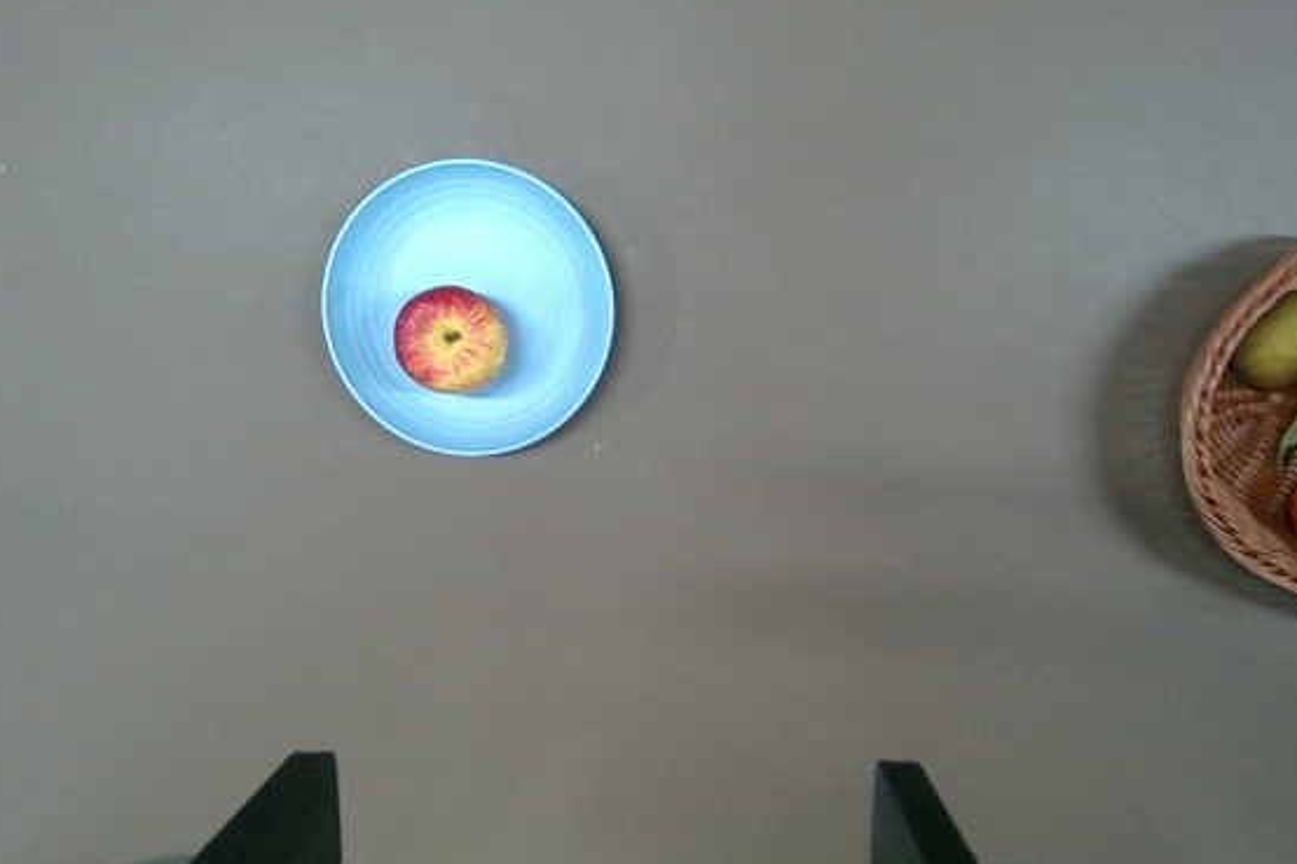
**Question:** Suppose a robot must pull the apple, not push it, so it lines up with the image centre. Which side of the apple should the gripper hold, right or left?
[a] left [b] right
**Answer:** [b] right

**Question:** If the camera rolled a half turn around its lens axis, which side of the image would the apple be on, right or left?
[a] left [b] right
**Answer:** [b] right

